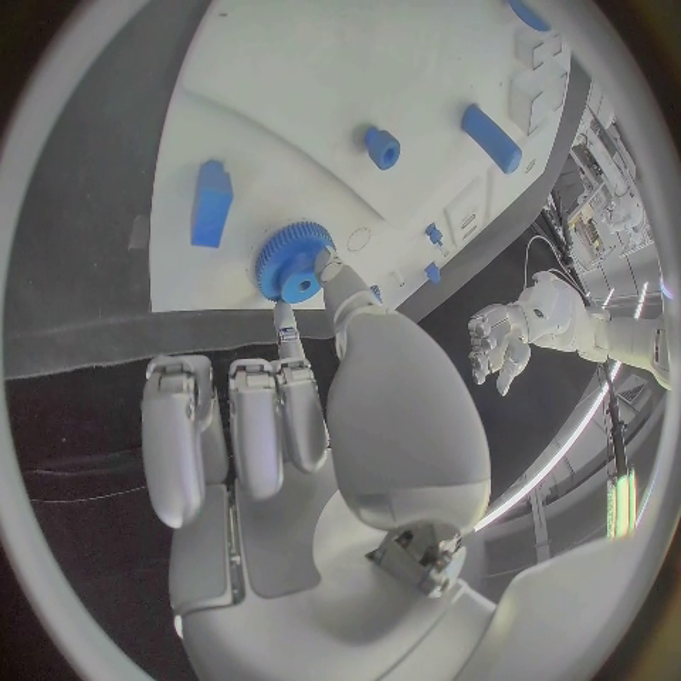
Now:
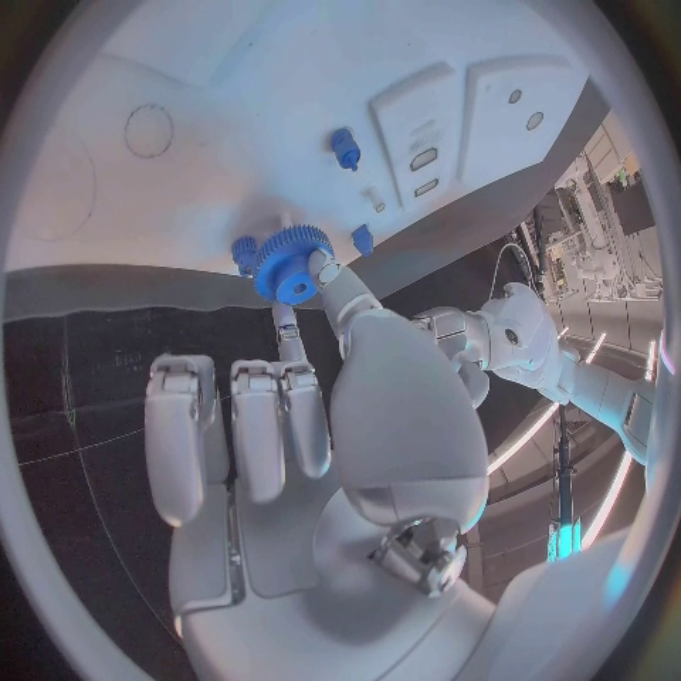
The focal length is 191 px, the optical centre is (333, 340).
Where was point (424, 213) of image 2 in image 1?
[467, 242]
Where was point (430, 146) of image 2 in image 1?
[471, 214]
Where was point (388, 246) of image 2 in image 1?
[444, 270]
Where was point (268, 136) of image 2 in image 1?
[402, 235]
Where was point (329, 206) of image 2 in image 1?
[417, 259]
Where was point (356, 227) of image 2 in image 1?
[428, 264]
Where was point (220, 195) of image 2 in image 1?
[373, 265]
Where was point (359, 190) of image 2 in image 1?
[433, 246]
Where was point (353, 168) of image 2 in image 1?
[440, 244]
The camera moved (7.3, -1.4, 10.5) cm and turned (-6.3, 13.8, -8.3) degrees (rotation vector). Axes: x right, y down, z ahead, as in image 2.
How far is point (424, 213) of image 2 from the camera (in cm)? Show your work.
In image 1: (467, 242)
Lens distortion: too large to triangulate
Depth by eye ~ 20.1 cm
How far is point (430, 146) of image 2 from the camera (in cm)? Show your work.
In image 1: (471, 214)
Lens distortion: too large to triangulate
Depth by eye ~ 9.8 cm
